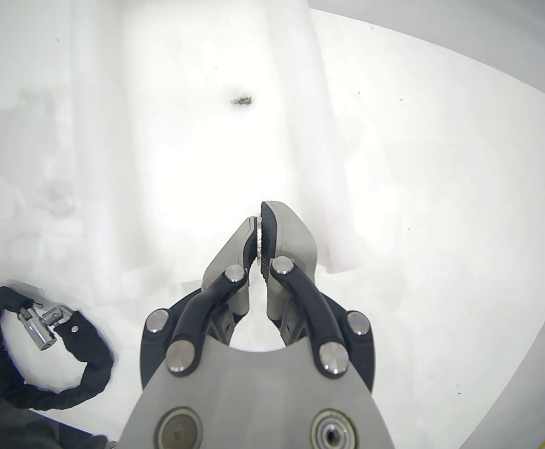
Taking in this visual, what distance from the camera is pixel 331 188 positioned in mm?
197

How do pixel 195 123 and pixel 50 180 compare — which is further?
pixel 50 180

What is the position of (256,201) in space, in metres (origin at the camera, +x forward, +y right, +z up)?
(0.190, -0.006, 0.014)

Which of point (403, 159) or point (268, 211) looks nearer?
point (268, 211)

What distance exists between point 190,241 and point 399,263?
21.9cm

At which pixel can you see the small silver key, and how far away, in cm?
(257, 237), 11.1 cm

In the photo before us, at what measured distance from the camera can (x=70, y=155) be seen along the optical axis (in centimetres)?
20.0

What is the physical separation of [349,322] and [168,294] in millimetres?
216

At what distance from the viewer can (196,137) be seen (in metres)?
0.180

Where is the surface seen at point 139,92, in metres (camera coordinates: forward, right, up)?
(0.169, -0.105, 0.107)

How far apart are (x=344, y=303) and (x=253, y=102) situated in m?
0.224

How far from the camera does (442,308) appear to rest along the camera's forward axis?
0.719ft

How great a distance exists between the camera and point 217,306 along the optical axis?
0.072 metres

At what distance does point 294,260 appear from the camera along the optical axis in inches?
3.19

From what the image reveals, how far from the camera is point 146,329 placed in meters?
0.071

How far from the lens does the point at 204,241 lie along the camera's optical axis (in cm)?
20.0

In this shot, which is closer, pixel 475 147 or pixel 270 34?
pixel 270 34

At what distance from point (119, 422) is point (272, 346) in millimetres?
273
